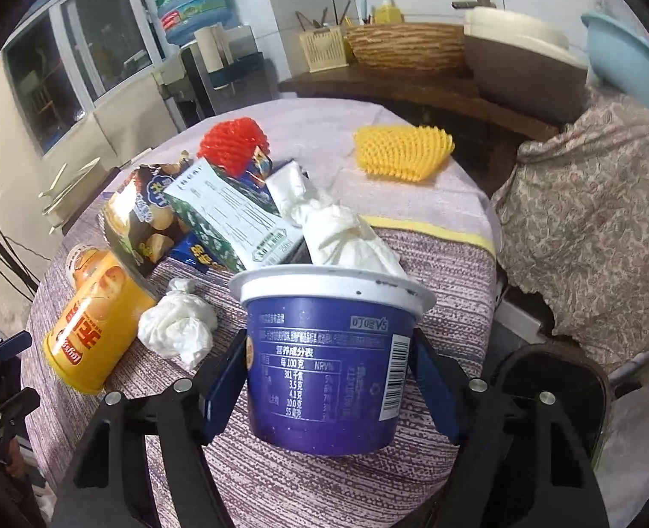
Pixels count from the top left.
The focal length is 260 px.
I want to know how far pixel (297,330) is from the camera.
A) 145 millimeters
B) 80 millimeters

B

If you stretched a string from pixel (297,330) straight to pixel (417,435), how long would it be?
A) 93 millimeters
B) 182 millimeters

A

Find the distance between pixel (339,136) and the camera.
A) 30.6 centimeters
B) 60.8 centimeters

A

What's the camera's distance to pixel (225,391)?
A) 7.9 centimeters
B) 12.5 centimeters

A

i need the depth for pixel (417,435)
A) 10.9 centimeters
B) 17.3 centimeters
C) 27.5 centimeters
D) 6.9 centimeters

A

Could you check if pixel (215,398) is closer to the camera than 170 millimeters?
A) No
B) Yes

B

